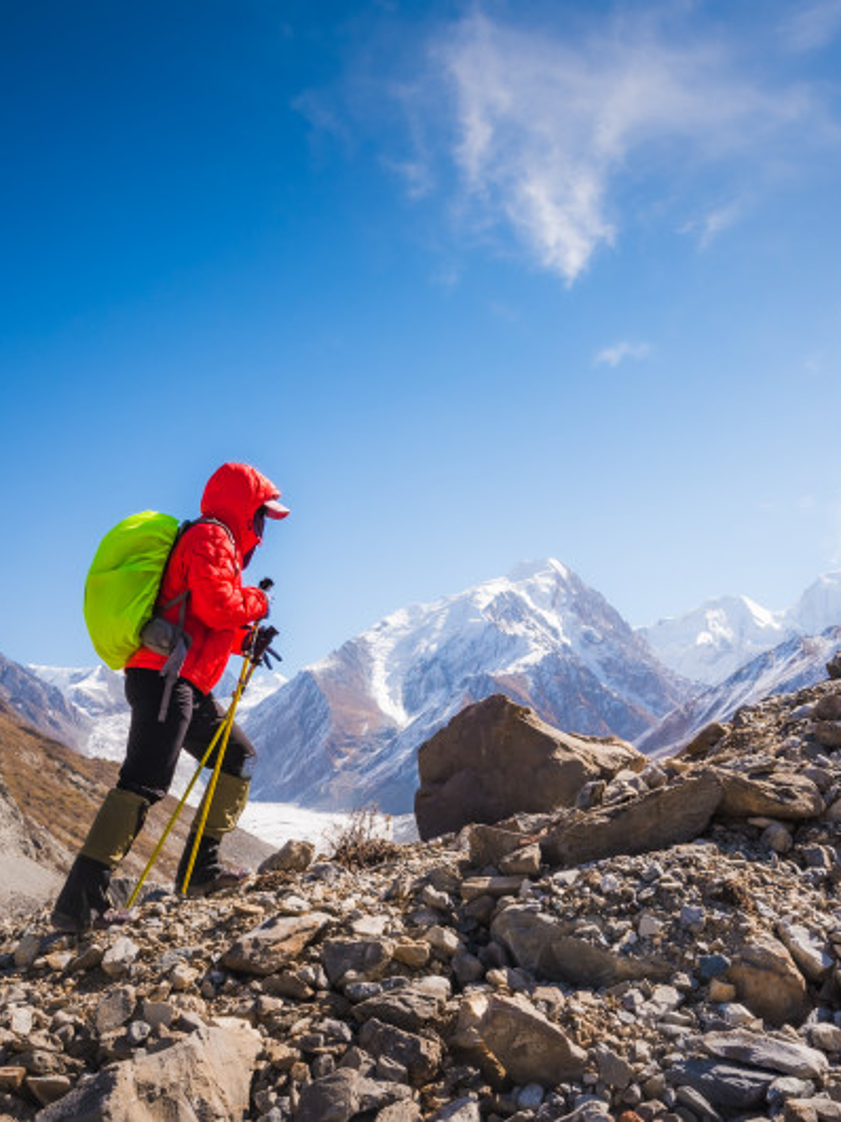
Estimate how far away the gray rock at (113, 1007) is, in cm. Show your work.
Opposite edges: (133, 987), (96, 1034)
Real span ≈ 31.5 cm
Span in pixels = √((133 - 96)² + (1034 - 987)²) = 60 px
Focal length ≈ 800 px
Depth = focal length · real span / span in pixels = 800 · 31.5 / 60 = 420.0 cm
